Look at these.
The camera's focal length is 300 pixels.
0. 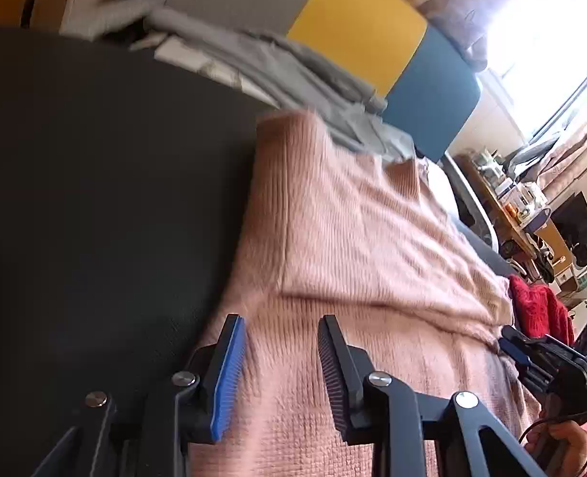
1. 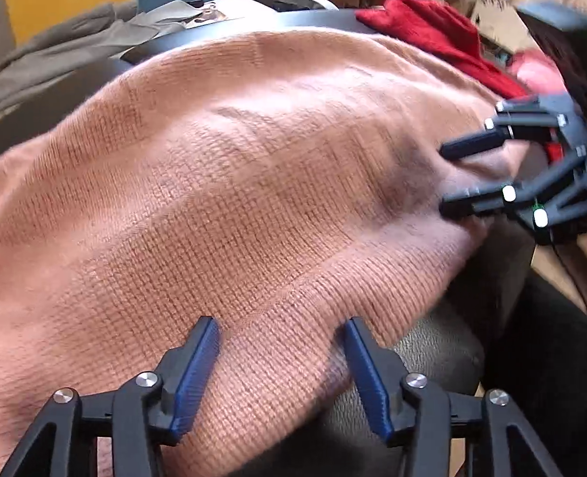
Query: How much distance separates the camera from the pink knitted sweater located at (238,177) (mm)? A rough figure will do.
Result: Roughly 139 mm.
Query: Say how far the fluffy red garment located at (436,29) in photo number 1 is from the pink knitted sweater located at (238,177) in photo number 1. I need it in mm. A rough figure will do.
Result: Roughly 552 mm.
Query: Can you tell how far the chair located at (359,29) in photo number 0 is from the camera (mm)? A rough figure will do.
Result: Roughly 710 mm.
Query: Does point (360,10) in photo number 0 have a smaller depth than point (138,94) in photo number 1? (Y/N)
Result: N.
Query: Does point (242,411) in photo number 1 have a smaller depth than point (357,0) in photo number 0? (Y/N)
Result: Y.
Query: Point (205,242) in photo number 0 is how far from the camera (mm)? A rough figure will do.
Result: Roughly 185 mm.
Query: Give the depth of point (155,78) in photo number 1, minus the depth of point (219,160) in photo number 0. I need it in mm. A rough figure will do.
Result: -85 mm.
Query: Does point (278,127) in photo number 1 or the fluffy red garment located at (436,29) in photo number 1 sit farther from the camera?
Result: The fluffy red garment located at (436,29) in photo number 1.
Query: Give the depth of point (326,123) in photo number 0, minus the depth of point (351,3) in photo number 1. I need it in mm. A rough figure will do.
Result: -356 mm.
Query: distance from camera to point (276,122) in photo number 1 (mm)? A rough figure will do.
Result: Roughly 156 mm.
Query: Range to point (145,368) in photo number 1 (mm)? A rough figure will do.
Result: Roughly 103 mm.
